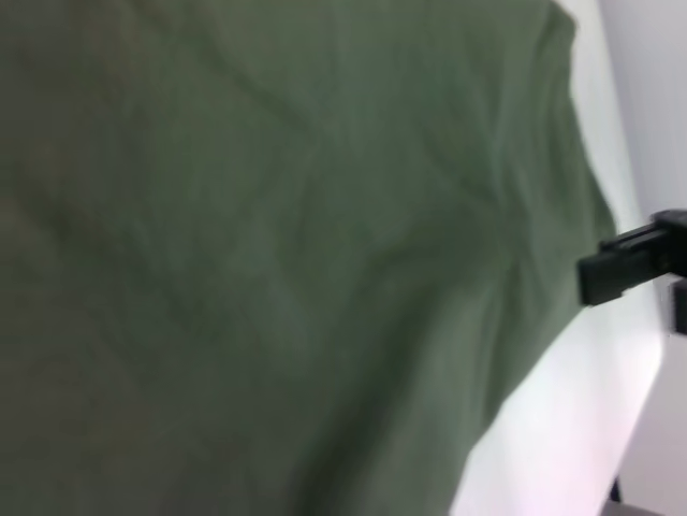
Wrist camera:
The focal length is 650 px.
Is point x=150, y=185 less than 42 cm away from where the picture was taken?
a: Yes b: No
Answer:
a
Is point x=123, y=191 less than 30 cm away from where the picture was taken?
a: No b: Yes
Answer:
b
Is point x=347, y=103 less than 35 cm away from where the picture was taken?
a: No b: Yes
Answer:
b
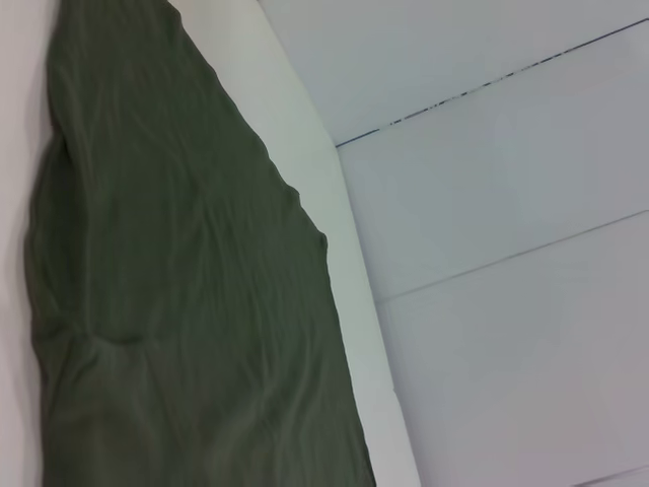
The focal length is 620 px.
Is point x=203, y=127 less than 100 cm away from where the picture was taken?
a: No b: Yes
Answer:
b
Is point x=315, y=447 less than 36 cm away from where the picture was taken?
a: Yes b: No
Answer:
b
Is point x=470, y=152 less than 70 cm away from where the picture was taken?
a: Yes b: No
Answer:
b
